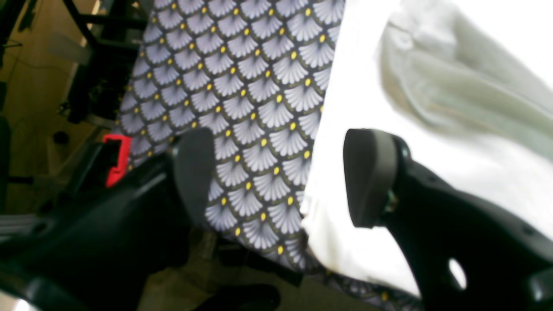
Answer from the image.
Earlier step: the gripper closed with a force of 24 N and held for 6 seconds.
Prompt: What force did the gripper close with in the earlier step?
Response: The gripper closed with a force of 24 N.

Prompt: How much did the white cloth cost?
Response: I can't tell the price of the white cloth from a photo.

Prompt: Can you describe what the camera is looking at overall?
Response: The camera looks down past two dark, blurry gripper fingers at a surface covered by a dark cloth with a fan-shaped pattern. A white cloth lies over part of it, bunched up near the top right. The area beyond the edge is dim, with a bit of red visible on the left.

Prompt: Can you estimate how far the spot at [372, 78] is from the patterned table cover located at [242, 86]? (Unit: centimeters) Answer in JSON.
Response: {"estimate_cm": 11.3}

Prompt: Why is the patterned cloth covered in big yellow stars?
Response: It isn't; the cloth has a repeating fan-shaped pattern in dark and pale tones.

